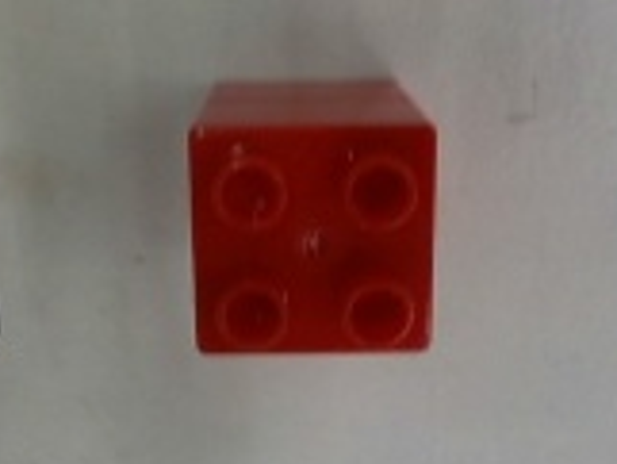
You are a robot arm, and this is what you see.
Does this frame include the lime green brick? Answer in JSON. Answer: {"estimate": false}
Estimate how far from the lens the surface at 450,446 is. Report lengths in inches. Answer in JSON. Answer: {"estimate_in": 6.6}
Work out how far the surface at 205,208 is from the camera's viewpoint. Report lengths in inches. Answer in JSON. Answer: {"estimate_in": 4.1}
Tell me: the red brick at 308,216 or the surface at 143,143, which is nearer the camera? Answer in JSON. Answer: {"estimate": "red brick at 308,216"}
